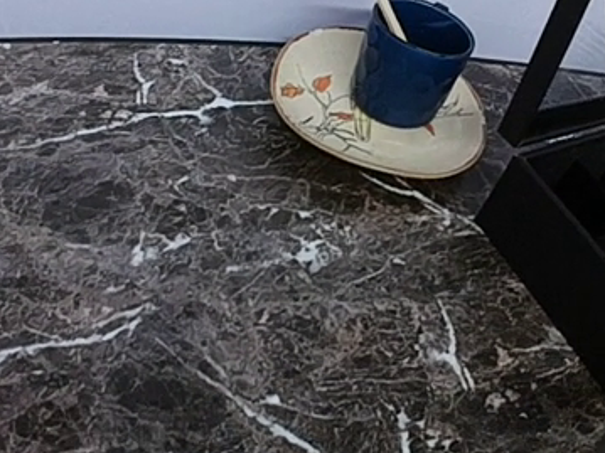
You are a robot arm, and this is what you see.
Which is farther from the spot the photo was taken from, the spot at 140,226 or the spot at 115,384? The spot at 140,226
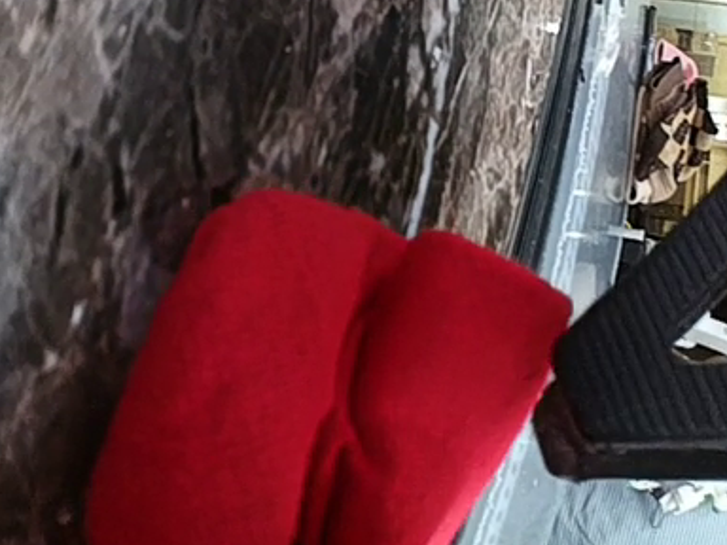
Which is farther from the spot the photo was taken from, the spot at 584,21 or the spot at 279,176? The spot at 584,21
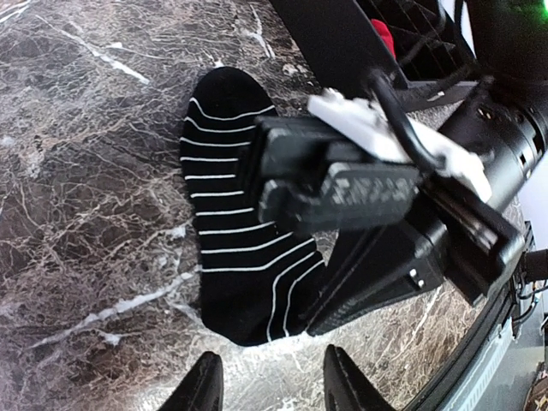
Which is farther from the spot the photo was taken from, the spot at 296,134 or the spot at 121,80? The spot at 121,80
